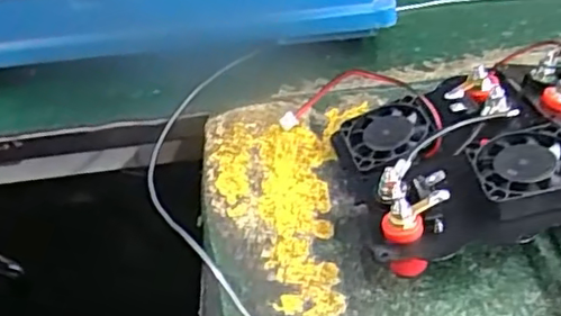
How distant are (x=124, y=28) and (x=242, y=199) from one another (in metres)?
0.165

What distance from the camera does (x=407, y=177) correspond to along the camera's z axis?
0.290 metres

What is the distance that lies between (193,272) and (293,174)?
1004 millimetres

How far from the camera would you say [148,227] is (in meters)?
1.316

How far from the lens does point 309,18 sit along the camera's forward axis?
42.3 cm

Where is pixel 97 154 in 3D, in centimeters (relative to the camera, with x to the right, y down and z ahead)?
(-11.8, -0.2, 45.0)

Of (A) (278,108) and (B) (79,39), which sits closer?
(A) (278,108)

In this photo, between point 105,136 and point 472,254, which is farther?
point 105,136

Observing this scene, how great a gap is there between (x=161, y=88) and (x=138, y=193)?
890 millimetres

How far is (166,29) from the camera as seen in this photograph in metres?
0.441

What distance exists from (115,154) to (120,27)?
81 millimetres

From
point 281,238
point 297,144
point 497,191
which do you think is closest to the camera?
point 497,191

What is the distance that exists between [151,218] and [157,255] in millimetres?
72

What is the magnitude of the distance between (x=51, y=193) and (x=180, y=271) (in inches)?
11.11

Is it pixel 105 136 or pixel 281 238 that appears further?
pixel 105 136

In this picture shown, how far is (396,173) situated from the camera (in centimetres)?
28.9

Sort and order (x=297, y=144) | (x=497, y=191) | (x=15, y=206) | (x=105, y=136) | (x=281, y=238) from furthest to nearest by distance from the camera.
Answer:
(x=15, y=206) → (x=105, y=136) → (x=297, y=144) → (x=281, y=238) → (x=497, y=191)

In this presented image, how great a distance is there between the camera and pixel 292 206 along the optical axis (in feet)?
1.070

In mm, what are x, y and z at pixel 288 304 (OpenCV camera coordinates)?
(3, 59, 281)

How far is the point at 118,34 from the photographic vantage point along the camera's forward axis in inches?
17.20

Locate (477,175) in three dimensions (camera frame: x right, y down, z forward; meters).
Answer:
(0.080, 0.007, 0.281)

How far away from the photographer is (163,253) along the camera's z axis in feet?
4.347
